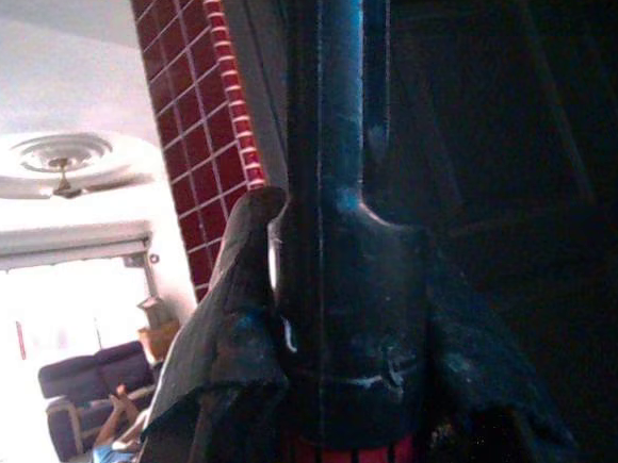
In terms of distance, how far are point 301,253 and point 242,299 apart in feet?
0.040

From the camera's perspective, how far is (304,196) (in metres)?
0.058

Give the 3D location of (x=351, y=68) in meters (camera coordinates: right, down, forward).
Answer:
(0.006, -0.022, 0.058)

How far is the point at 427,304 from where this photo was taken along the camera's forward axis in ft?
0.203

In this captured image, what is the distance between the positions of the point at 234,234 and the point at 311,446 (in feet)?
0.118

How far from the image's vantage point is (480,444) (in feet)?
0.176

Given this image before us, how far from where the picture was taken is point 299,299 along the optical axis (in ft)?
0.194

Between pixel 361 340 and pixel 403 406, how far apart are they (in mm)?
11

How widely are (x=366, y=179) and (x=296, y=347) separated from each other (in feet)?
0.081

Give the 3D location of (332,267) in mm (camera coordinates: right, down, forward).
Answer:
(3, 5, 57)

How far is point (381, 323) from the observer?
57mm

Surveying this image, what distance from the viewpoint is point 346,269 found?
5.6cm

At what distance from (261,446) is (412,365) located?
2.2cm

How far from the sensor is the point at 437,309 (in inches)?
2.42

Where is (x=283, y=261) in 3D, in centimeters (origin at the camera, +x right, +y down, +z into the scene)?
(-0.4, 0.4, 6.1)

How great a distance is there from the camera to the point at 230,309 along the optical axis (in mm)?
62

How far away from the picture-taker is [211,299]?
65 mm
